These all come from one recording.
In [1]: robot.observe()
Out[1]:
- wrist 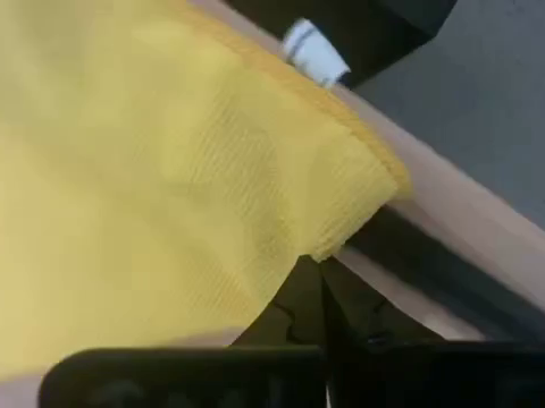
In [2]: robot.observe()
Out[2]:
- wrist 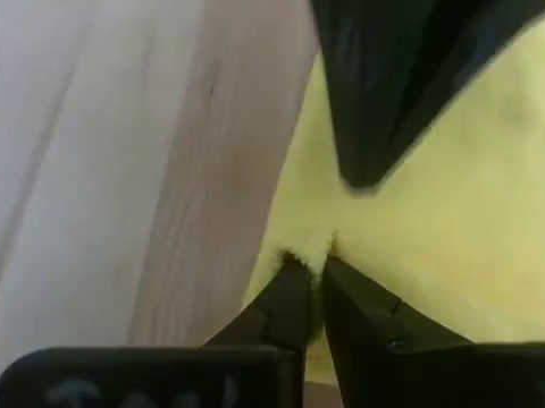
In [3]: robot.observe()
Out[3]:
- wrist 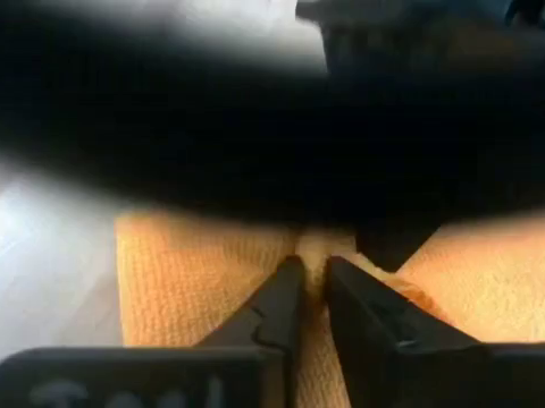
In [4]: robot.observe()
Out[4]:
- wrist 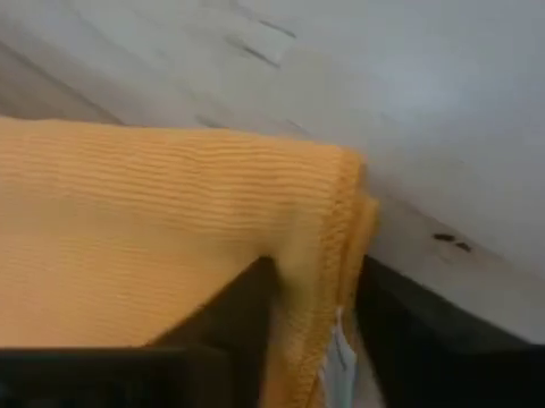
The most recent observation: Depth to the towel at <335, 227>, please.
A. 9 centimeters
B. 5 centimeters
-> A. 9 centimeters
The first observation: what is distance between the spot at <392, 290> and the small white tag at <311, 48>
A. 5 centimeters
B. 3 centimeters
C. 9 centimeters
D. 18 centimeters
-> C. 9 centimeters
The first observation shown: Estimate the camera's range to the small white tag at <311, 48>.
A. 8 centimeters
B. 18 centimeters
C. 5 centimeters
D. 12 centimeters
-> D. 12 centimeters
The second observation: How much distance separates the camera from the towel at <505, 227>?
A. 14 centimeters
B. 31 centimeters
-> A. 14 centimeters
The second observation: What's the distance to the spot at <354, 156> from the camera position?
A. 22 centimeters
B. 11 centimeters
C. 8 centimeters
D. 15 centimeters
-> B. 11 centimeters
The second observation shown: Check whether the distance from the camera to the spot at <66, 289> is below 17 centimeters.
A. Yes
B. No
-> A. Yes
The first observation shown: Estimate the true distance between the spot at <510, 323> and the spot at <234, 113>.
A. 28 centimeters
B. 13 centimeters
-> B. 13 centimeters
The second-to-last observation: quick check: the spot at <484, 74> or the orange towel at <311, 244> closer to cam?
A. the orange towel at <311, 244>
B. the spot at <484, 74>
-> B. the spot at <484, 74>
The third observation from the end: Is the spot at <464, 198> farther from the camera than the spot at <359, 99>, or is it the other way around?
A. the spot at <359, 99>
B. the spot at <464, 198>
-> B. the spot at <464, 198>
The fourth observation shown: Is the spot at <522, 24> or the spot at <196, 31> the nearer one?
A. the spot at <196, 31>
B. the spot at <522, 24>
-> B. the spot at <522, 24>
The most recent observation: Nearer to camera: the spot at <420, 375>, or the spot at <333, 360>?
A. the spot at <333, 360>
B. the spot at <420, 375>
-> B. the spot at <420, 375>
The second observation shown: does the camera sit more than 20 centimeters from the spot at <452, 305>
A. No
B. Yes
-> A. No
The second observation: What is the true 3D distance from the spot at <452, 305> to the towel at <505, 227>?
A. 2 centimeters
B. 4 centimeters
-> B. 4 centimeters
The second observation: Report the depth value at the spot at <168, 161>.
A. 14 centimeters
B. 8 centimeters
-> A. 14 centimeters
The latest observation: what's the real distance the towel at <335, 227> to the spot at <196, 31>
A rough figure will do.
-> 6 centimeters
